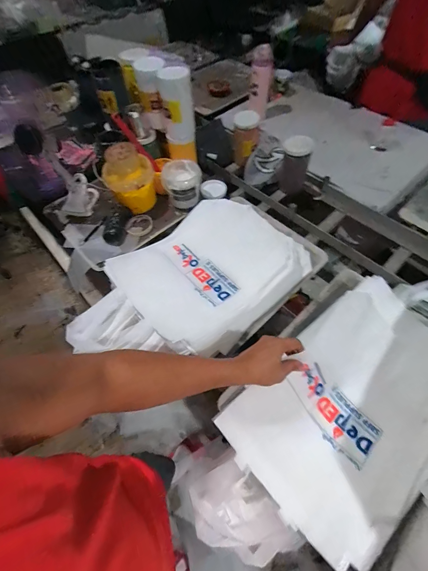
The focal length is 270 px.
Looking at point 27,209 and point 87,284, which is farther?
point 27,209

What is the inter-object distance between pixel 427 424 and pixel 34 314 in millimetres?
1930

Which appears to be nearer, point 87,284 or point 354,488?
point 354,488

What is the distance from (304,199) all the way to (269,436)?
827 millimetres

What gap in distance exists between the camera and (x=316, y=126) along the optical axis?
4.013 feet

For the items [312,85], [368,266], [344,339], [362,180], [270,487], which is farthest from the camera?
[312,85]

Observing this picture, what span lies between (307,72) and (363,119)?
131.9 centimetres

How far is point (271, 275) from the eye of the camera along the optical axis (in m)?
0.713

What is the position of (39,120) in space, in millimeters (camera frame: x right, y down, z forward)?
(-816, -771, 1254)

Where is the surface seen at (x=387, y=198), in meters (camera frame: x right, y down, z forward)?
(0.625, -0.313, 0.966)

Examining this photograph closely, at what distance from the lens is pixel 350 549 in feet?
1.391

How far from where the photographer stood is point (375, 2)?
53.12 inches

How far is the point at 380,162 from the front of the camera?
1088 mm

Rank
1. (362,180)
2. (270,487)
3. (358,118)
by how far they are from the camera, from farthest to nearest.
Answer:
(358,118), (362,180), (270,487)

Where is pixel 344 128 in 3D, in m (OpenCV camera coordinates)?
(0.598, -0.718, 1.226)

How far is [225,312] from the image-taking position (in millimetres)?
663

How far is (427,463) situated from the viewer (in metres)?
0.498

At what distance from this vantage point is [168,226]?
91.6 cm

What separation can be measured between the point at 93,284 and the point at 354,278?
1.035 meters

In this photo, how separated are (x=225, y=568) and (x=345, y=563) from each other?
916mm

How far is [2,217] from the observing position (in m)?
1.643

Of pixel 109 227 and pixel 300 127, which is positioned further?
pixel 300 127

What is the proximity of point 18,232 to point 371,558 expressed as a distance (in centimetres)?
212.7
